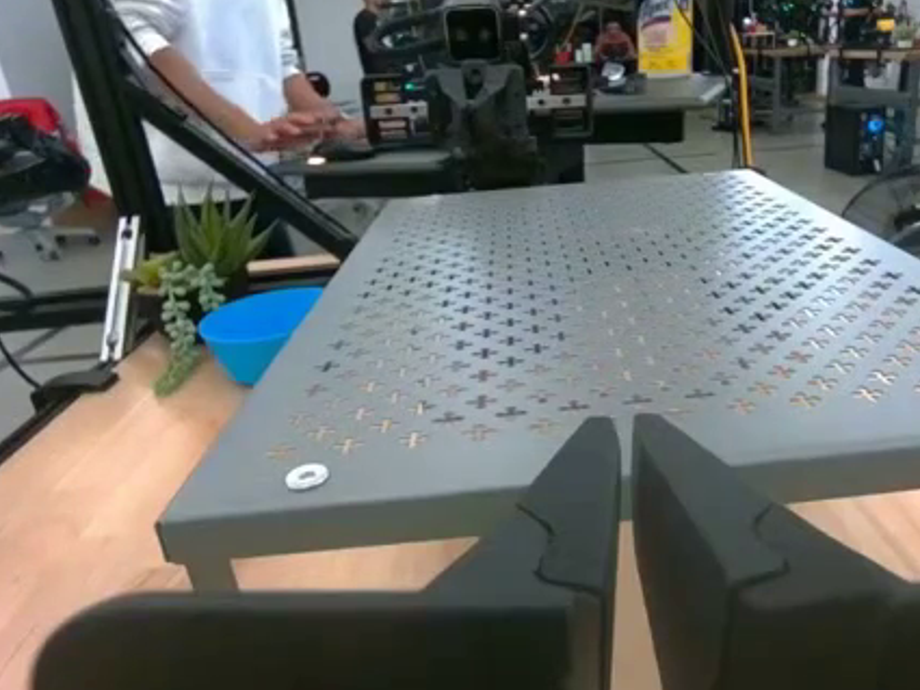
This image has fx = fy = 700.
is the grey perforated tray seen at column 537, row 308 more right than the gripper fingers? No.
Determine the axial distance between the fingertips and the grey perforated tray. Approximately 13.6 centimeters.
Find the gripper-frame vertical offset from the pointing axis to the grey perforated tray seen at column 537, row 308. Down 2.4 centimeters.
